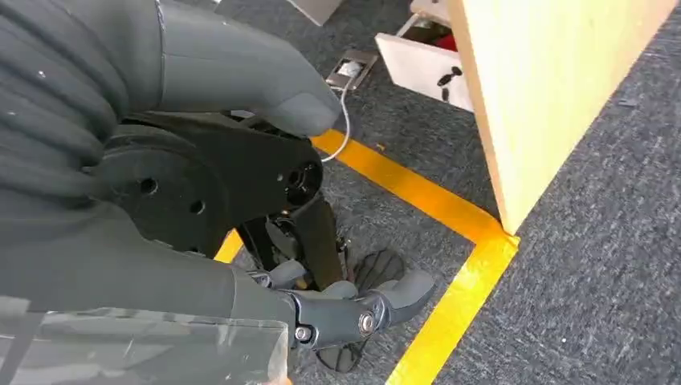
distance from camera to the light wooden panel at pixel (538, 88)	365 mm.
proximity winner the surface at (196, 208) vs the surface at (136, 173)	The surface at (136, 173).
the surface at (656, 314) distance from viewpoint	489 mm.
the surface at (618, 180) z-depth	575 mm.
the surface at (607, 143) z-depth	605 mm.
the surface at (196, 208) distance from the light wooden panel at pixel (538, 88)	355 mm.
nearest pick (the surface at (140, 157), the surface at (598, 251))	The surface at (140, 157).
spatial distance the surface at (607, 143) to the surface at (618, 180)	73 mm.
